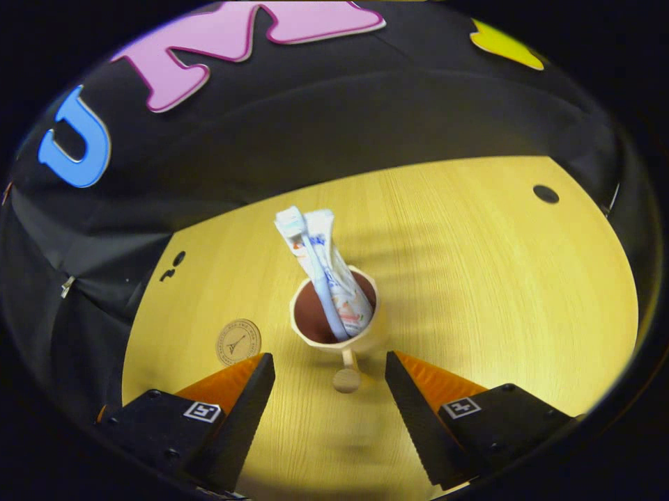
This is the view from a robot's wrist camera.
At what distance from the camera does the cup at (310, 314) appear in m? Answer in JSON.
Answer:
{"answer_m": 0.203}
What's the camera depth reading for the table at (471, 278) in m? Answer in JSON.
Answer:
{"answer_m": 0.240}
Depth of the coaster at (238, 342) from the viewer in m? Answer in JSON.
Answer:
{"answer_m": 0.290}
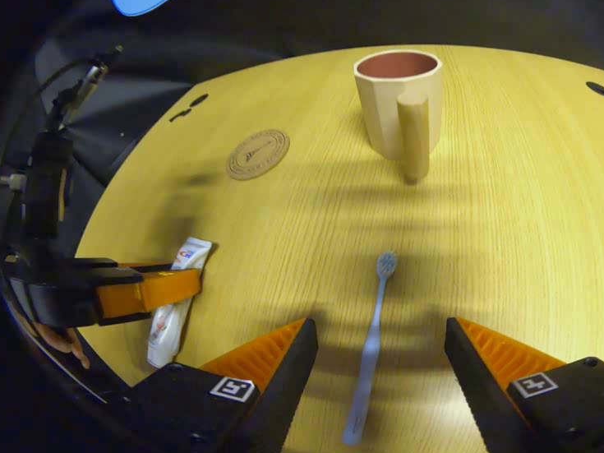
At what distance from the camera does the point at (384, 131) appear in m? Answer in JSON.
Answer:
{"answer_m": 0.216}
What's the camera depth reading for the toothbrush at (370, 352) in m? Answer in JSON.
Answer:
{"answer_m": 0.164}
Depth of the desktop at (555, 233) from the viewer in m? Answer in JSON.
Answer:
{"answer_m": 0.140}
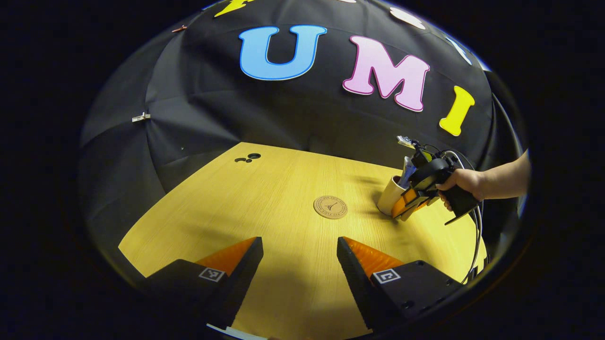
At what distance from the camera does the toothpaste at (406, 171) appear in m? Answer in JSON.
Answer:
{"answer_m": 0.298}
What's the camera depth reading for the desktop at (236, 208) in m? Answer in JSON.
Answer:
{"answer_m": 0.321}
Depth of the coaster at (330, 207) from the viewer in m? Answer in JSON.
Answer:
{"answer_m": 0.367}
